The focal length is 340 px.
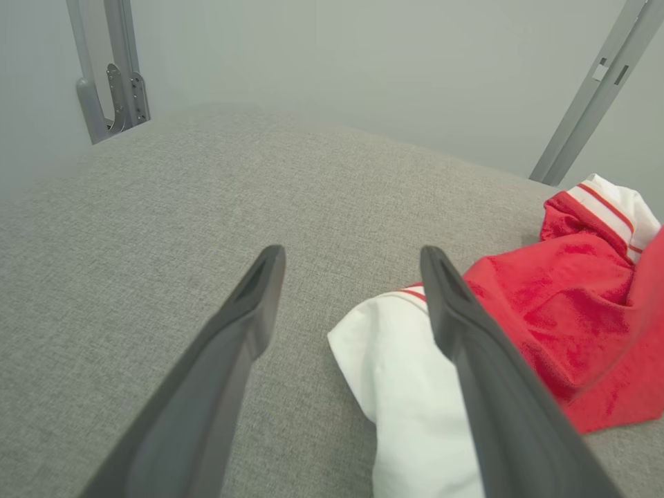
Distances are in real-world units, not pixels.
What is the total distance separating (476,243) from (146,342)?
23.8 cm

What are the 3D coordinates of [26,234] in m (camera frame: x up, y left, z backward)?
(0.009, 0.195, -0.215)

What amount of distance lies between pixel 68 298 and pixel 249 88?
66.0 centimetres

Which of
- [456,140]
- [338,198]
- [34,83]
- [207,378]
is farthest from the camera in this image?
[456,140]

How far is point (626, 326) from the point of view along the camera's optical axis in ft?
0.55

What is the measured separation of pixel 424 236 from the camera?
26.6 cm

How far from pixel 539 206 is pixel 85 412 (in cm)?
39.0

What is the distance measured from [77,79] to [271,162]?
0.58m

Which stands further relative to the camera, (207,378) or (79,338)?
(79,338)

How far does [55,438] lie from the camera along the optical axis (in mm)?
142

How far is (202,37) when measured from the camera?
673mm

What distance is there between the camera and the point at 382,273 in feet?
0.75

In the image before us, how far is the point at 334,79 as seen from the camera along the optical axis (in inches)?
27.01

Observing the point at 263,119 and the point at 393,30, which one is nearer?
the point at 263,119

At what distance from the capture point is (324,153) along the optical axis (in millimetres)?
346

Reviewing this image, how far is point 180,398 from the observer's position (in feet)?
0.21

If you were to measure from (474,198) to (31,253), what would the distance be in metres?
0.35

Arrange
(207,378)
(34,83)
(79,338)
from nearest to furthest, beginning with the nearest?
(207,378)
(79,338)
(34,83)

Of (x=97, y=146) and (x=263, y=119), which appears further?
(x=263, y=119)

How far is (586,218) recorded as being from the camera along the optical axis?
9.34 inches

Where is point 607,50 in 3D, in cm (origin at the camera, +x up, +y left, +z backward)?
(35.9, -50.0, -56.7)

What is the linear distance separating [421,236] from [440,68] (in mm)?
525

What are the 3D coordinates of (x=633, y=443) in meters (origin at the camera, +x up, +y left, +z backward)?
(-0.103, -0.159, -0.169)
